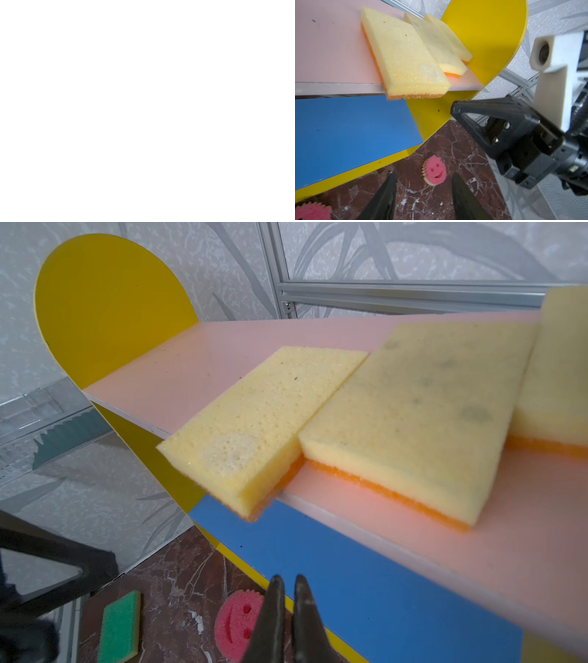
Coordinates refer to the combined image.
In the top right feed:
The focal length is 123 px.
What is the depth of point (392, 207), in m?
0.086
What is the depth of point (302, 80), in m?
0.084
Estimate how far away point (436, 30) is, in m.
0.223
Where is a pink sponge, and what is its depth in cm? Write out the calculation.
Position in the image: (434, 170)
Endpoints: (423, 174), (445, 166)
Span in the image = √((445 - 423)² + (174 - 166)²) = 23 px
Physical span ≈ 10.3 cm
Depth = focal length × physical span / span in the image = 123 × 10.3 / 23 = 55.1 cm
